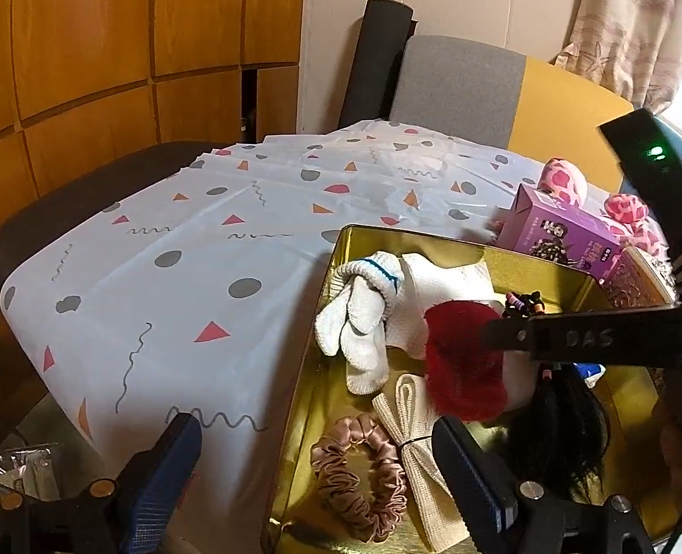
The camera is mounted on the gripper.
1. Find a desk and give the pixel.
(183, 244)
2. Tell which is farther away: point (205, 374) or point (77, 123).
point (77, 123)
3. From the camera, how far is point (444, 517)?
15 cm
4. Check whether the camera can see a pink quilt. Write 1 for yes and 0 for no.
0
